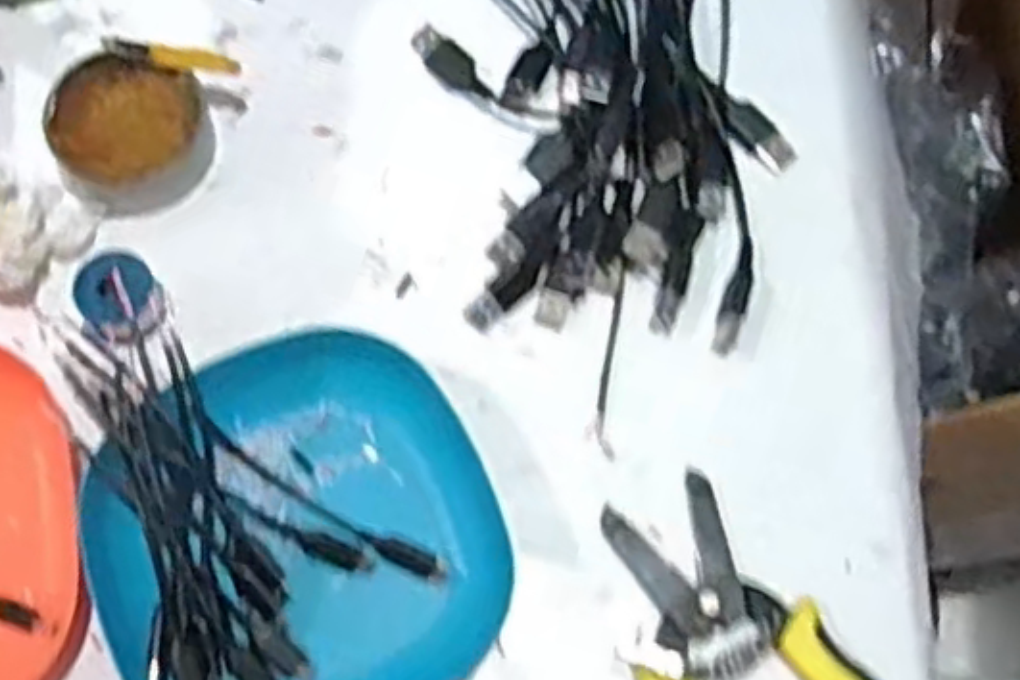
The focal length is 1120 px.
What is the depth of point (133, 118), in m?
0.448
